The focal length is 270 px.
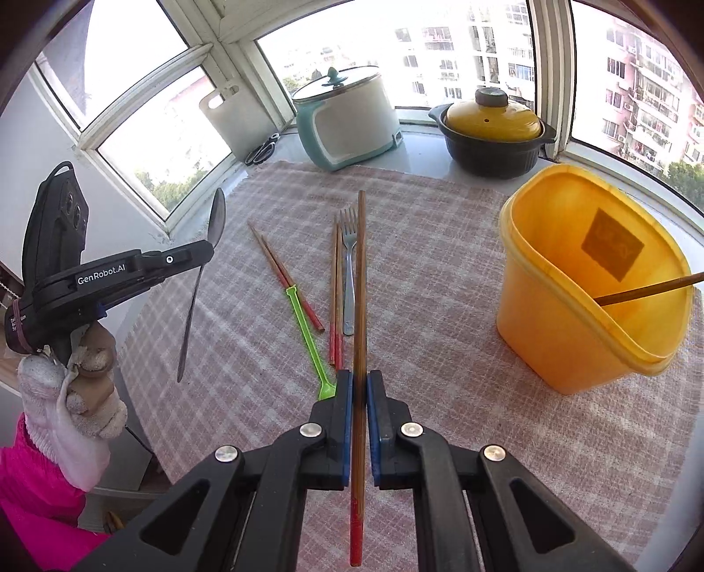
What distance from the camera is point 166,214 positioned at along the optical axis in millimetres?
570

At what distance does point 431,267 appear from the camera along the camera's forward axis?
296mm

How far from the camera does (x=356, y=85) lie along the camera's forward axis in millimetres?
313

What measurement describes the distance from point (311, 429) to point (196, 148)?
0.788 metres

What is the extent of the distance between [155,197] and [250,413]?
63.0 cm

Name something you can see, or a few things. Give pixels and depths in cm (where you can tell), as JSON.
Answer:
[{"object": "yellow plastic bucket", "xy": [589, 281]}, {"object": "cutting board", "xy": [233, 119], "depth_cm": 54.5}, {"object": "yellow lid", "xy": [493, 131], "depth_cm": 26.0}, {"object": "wooden chopstick", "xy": [360, 281], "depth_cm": 13.4}, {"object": "green plastic spoon", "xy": [305, 326], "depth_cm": 31.0}]

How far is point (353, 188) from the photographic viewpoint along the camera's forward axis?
404 mm

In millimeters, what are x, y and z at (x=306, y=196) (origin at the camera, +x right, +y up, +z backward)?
(-84, 191, -436)

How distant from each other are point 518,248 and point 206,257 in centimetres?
21.2

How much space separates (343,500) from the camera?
0.208 metres

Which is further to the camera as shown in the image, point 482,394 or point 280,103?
point 280,103

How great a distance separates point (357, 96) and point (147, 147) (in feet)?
1.796

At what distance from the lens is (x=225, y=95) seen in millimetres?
488

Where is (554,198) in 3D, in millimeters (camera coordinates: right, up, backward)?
(153, 83, -154)

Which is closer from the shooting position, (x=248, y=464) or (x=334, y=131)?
(x=248, y=464)

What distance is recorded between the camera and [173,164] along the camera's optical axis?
0.526 metres

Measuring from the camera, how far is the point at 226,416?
28.8cm

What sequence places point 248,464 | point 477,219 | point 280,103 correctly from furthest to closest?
point 280,103
point 477,219
point 248,464
